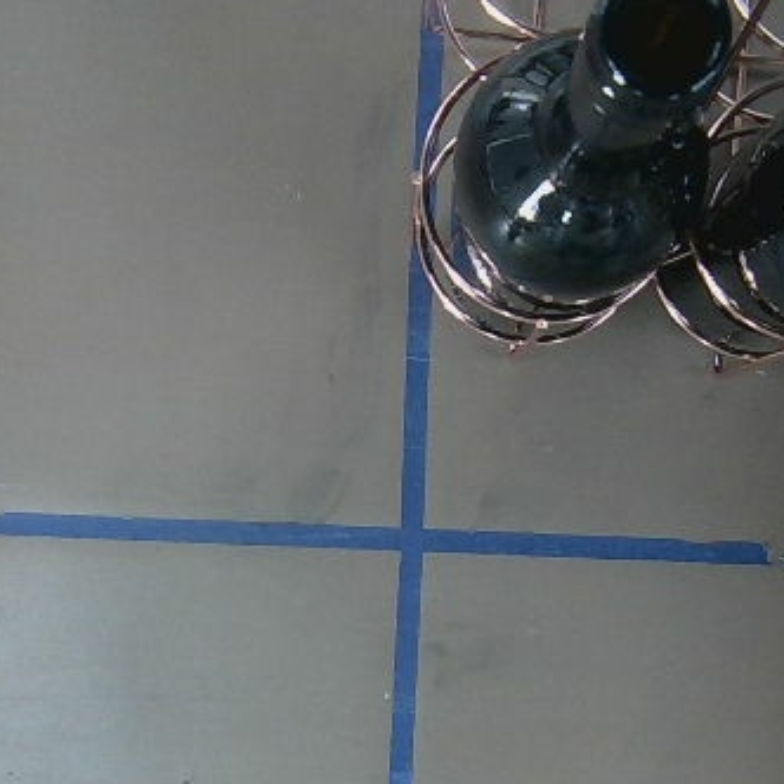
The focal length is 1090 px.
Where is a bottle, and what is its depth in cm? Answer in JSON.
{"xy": [579, 138], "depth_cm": 25.9}
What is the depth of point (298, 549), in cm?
46.7
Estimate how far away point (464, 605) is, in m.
0.470
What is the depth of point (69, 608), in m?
0.468
